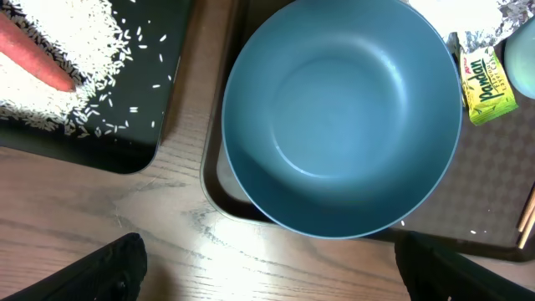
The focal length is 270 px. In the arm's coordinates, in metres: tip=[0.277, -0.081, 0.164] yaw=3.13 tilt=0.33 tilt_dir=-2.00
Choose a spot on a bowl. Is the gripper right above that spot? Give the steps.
Bowl: at (343, 105)
Spot straight below the gripper: (246, 164)
Error right in the picture: about 0.094 m
Error up in the picture: about 0.050 m
Picture right, in the arm's axes = (cos(yaw), sin(yaw)) = (cos(3.13), sin(3.13)) = (-1.000, 0.012)
Picture up, in the arm's axes = (-sin(yaw), cos(yaw)) = (-0.012, -1.000)
Move = error right * picture right + error up * picture up = 0.094 * (-1.000, 0.012) + 0.050 * (-0.012, -1.000) = (-0.095, -0.049) m
New position = tip + move = (0.277, -0.081) + (-0.095, -0.049) = (0.182, -0.130) m
Length of the move = sqrt((-0.095)^2 + (-0.049)^2) = 0.107 m
Lined up (within 0.02 m)? 0.107 >= 0.02, so no
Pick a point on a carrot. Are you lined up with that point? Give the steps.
Carrot: at (19, 48)
Spot straight below the gripper: (246, 164)
Error right in the picture: about -0.173 m
Error up in the picture: about 0.092 m
Picture right, in the arm's axes = (cos(yaw), sin(yaw)) = (cos(3.13), sin(3.13)) = (-1.000, 0.012)
Picture up, in the arm's axes = (-sin(yaw), cos(yaw)) = (-0.012, -1.000)
Move = error right * picture right + error up * picture up = -0.173 * (-1.000, 0.012) + 0.092 * (-0.012, -1.000) = (0.172, -0.094) m
New position = tip + move = (0.277, -0.081) + (0.172, -0.094) = (0.449, -0.175) m
Length of the move = sqrt(0.172^2 + (-0.094)^2) = 0.196 m
Lined up (within 0.02 m)? 0.196 >= 0.02, so no
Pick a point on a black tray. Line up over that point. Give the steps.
Black tray: at (476, 201)
Spot straight below the gripper: (246, 164)
Error right in the picture: about 0.259 m
Error up in the picture: about -0.054 m
Picture right, in the arm's axes = (cos(yaw), sin(yaw)) = (cos(3.13), sin(3.13)) = (-1.000, 0.012)
Picture up, in the arm's axes = (-sin(yaw), cos(yaw)) = (-0.012, -1.000)
Move = error right * picture right + error up * picture up = 0.259 * (-1.000, 0.012) + (-0.054) * (-0.012, -1.000) = (-0.258, 0.057) m
New position = tip + move = (0.277, -0.081) + (-0.258, 0.057) = (0.019, -0.024) m
Length of the move = sqrt((-0.258)^2 + 0.057^2) = 0.264 m
Lined up before moving (within 0.02 m)? 0.264 >= 0.02, so no
